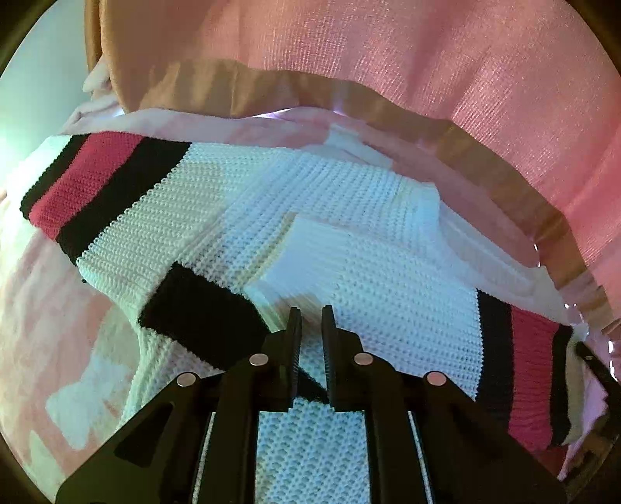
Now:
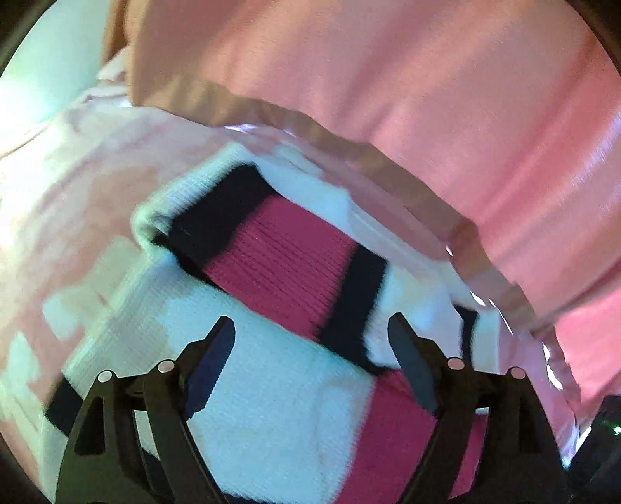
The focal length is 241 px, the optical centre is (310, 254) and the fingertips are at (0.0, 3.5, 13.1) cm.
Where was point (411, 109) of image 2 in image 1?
[496, 72]
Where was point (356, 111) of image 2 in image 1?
[430, 77]
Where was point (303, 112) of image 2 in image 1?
[359, 82]
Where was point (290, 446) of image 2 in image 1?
out of view
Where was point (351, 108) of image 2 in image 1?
[423, 74]
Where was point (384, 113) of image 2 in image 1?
[465, 79]
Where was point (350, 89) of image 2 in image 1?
[419, 46]
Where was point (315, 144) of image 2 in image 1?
[376, 125]
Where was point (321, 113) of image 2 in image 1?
[384, 82]
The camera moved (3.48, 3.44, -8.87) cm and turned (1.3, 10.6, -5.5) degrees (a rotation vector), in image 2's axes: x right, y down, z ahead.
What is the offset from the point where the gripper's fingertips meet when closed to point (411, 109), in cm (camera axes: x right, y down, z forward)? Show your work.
Match in image 1: (496, 72)
Lens distortion: too large to triangulate
Depth ~ 23.8 cm
Right of the camera ~ 12.4 cm
Down from the camera ~ -17.9 cm
From the fingertips = (right, down, depth) - fingertips = (12.4, -17.9, 23.8) - (0.0, 3.5, 13.1) = (12.4, -21.4, 10.7) cm
Between the fingers? no
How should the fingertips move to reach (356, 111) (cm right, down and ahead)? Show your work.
Match in image 1: (430, 77)
Lens distortion: too large to triangulate
Depth ~ 26.4 cm
Right of the camera ~ 5.8 cm
Down from the camera ~ -18.3 cm
From the fingertips = (right, down, depth) - fingertips = (5.8, -18.3, 26.4) - (0.0, 3.5, 13.1) = (5.8, -21.8, 13.3) cm
Between the fingers? no
